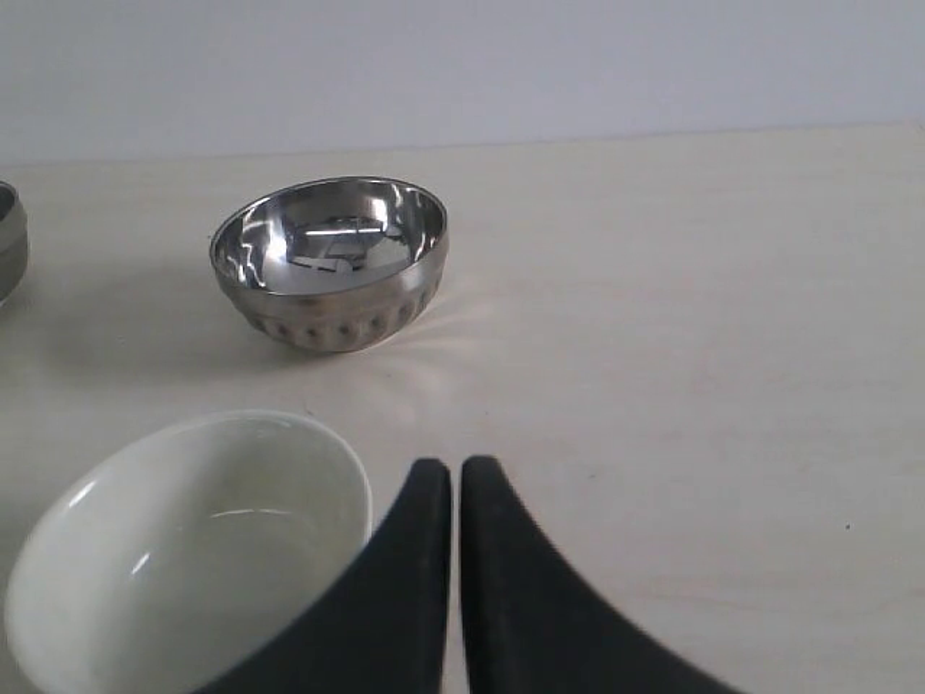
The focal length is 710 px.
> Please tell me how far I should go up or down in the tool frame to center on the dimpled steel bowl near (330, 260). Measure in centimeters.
down: 4.9 cm
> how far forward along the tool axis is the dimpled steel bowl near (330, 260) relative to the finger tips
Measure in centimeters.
32.6 cm
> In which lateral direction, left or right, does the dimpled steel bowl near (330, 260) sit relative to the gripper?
left
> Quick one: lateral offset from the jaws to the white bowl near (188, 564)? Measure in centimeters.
left: 11.4 cm
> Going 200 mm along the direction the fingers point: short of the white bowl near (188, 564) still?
no
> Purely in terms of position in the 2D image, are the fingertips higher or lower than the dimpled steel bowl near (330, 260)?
lower
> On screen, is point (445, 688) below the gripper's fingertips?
yes
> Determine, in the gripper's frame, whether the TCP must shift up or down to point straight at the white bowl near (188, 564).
down
